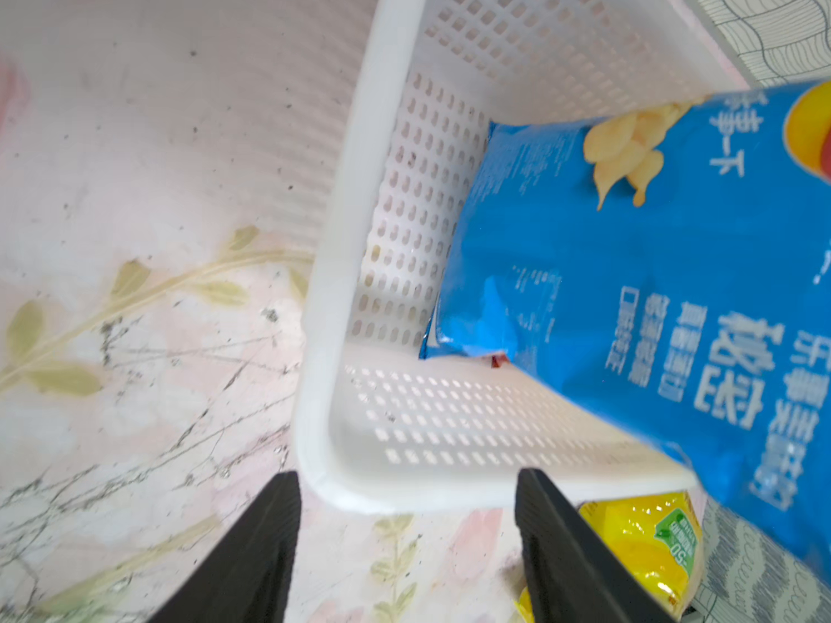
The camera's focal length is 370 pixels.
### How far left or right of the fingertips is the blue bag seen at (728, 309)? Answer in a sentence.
For the fingers to line up with the blue bag seen at (728, 309), the hand should shift 0.108 m to the right.

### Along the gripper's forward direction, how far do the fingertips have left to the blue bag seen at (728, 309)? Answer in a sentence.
Looking down the gripper's axis, the fingertips are behind the blue bag seen at (728, 309) by 0.047 m.

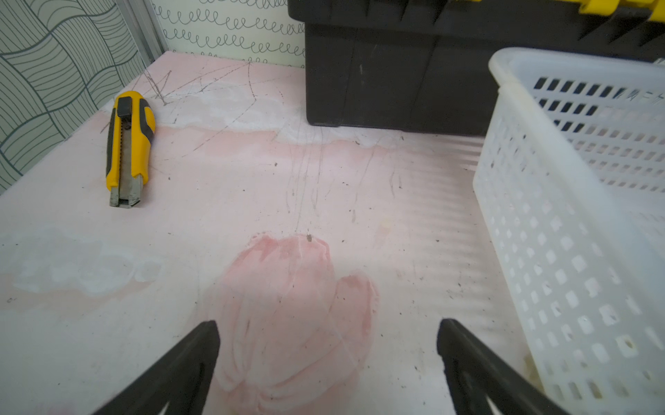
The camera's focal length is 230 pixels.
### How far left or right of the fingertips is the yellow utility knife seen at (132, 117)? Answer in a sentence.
For the fingers to line up with the yellow utility knife seen at (132, 117), the hand should shift 0.198 m to the left.

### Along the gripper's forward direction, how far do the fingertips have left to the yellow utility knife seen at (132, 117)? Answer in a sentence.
Looking down the gripper's axis, the fingertips are behind the yellow utility knife seen at (132, 117) by 0.184 m.

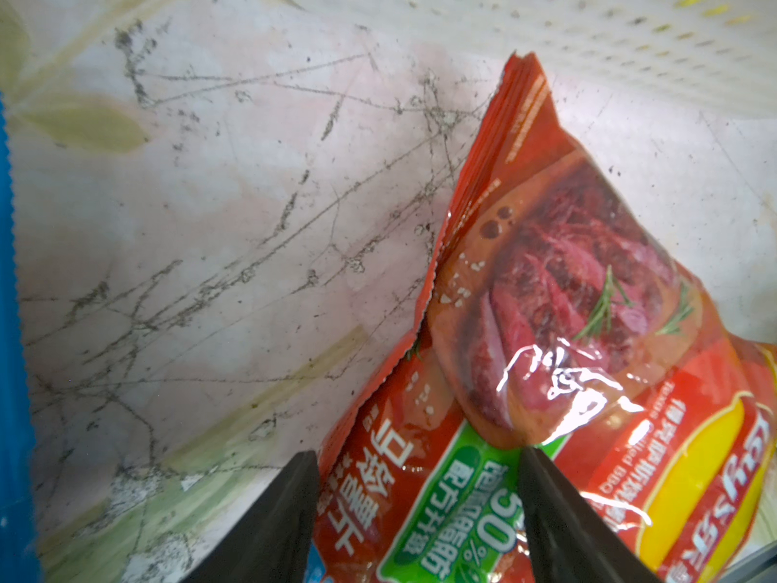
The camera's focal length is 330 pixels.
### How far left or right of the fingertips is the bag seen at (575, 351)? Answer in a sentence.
For the fingers to line up with the bag seen at (575, 351), the hand should shift 0.045 m to the right.

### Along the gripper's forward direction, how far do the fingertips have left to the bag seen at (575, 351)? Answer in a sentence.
Looking down the gripper's axis, the fingertips are behind the bag seen at (575, 351) by 0.014 m.

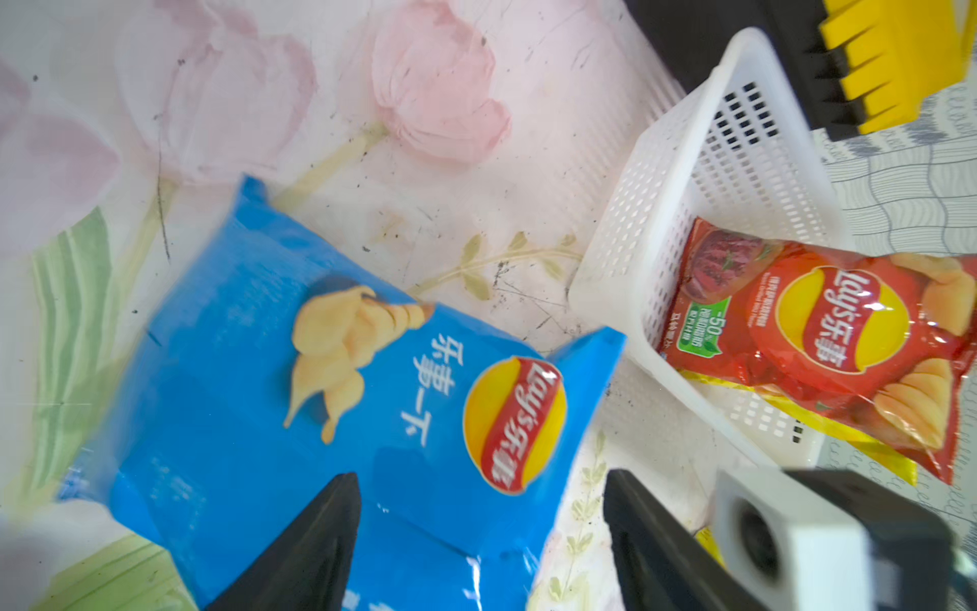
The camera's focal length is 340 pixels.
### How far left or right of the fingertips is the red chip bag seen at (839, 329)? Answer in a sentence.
For the fingers to line up with the red chip bag seen at (839, 329), the hand should shift 0.281 m to the right.

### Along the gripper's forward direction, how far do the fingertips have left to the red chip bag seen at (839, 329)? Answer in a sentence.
Looking down the gripper's axis, the fingertips are behind the red chip bag seen at (839, 329) by 0.168 m.

